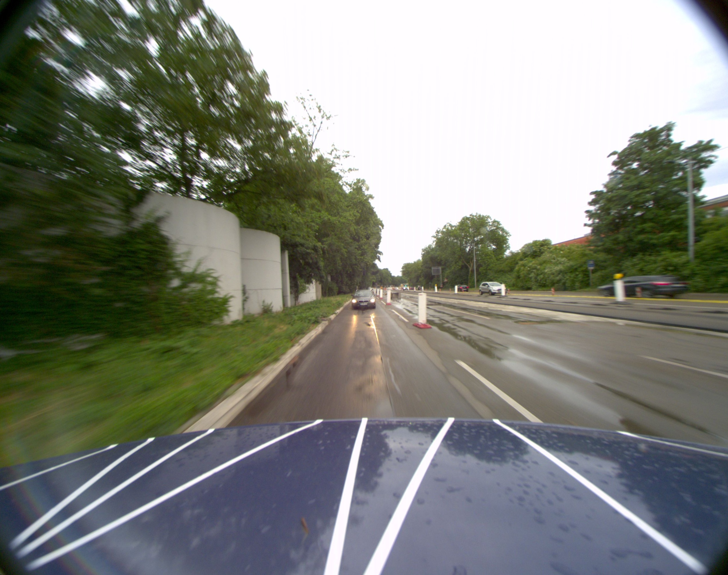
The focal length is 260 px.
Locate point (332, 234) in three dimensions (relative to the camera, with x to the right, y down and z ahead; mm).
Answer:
(-4354, -7249, 33354)

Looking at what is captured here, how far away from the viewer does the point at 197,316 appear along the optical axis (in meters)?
8.26

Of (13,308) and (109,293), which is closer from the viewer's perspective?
(13,308)

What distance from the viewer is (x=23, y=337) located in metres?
5.85

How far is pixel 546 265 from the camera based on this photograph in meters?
36.0

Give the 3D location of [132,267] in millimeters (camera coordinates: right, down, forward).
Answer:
(-6542, -651, 7174)

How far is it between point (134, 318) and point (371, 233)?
54.6 m

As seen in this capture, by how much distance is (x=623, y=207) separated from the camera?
22456 millimetres

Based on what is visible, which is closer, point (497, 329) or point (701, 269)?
point (497, 329)

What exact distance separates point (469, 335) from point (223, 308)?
8.54 metres

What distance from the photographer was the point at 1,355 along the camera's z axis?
562cm

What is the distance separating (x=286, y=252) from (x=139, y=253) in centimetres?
981

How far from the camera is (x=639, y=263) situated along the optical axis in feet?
72.1

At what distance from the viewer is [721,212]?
72.4 feet

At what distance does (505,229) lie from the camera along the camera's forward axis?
58.0 m

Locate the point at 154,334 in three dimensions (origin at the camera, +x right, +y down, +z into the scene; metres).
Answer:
(-6.18, 1.30, 7.50)

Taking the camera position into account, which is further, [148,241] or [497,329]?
[497,329]

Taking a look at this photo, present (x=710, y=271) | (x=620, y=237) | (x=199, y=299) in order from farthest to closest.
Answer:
(x=620, y=237) > (x=710, y=271) > (x=199, y=299)

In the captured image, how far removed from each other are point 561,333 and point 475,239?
55.7 meters

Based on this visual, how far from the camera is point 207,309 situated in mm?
8619

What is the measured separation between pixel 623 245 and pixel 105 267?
113ft

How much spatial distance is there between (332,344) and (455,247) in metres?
59.4

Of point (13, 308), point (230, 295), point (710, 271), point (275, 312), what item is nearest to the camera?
point (13, 308)
